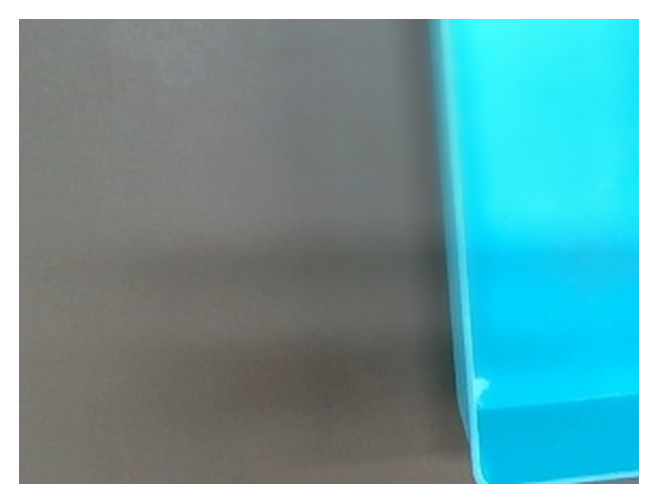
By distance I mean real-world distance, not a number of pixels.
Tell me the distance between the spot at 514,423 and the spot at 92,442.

29.6 centimeters.

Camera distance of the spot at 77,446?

59.1 centimeters.

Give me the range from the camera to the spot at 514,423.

57.0 centimeters.

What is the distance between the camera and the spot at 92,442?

59.1 centimeters.

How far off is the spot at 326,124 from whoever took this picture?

55.3 centimeters.

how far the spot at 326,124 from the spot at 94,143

15.7 centimeters.

